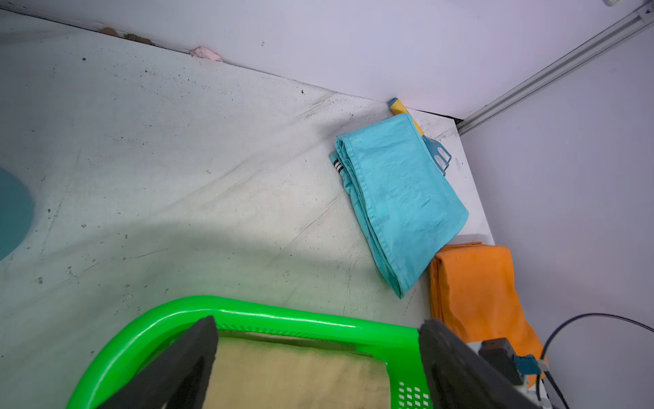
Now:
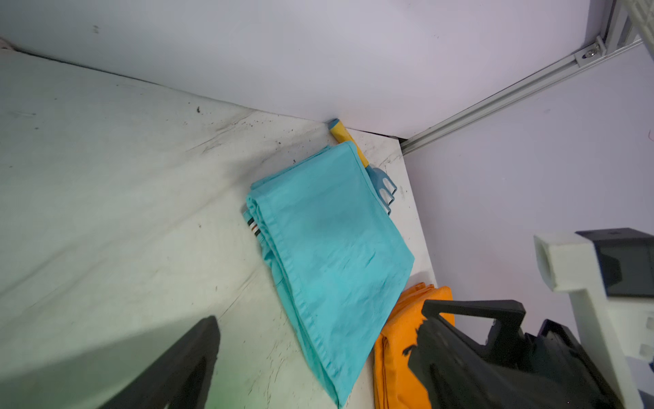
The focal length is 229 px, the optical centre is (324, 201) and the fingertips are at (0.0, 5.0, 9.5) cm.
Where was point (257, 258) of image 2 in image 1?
[340, 188]
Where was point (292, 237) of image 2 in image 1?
[365, 168]
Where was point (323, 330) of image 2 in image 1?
[388, 239]
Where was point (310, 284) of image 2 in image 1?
[378, 204]
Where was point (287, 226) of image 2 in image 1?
[362, 161]
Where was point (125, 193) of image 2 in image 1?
[269, 136]
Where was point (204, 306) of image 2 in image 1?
[310, 208]
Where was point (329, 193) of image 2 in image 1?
[391, 147]
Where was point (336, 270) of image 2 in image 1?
[397, 202]
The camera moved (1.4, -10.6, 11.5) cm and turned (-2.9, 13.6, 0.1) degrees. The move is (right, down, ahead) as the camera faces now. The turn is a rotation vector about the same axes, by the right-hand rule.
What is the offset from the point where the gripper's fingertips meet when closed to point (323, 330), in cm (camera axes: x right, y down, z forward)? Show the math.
Same point in image 1: (388, 239)
Lens distortion: small
With the camera's turn undone = (388, 239) rotated by (2.9, -13.6, -0.1) degrees = (332, 226)
Shift in y = 226 - 330 = -104 px
Pixels from centre = 226 - 201 = 25 px
Depth = (focal length * move down - pixels from centre * move ahead) / shift = (229 * (-10.6) - 25 * 11.5) / (-104) = (-2427.4 - 287.5) / (-104) = -2714.9 / (-104) = 26.1 cm
Right of the camera: about 0.0 cm
Down from the camera: about 13.7 cm
From the fingertips = (right, down, depth) - fingertips = (0.0, 13.7, 26.1) - (0.0, 5.0, 9.5) = (0.0, 8.7, 16.6) cm
Is that point where the fingertips would close? no
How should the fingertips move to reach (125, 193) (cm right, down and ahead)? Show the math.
Same point in image 1: (269, 136)
Lens distortion: small
With the camera's turn undone = (269, 136) rotated by (2.9, -13.6, -0.1) degrees = (205, 117)
Shift in x = 205 - 125 = 80 px
Pixels from centre = 205 - 324 = -119 px
Depth = (focal length * move right - pixels from centre * move ahead) / shift = (229 * 1.4 - (-119) * 11.5) / 80 = (320.6 - (-1368.5)) / 80 = 1689.1 / 80 = 21.1 cm
Right of the camera = (x - centre x) * depth / focal length = (125 - 324) * 21.1 / 229 = -18.3 cm
Down from the camera = (y - centre y) * depth / focal length = (193 - 201) * 21.1 / 229 = -0.7 cm
From the fingertips = (right, down, depth) - fingertips = (-18.3, -0.7, 21.1) - (0.0, 5.0, 9.5) = (-18.3, -5.7, 11.6) cm
Is that point where the fingertips would close? no
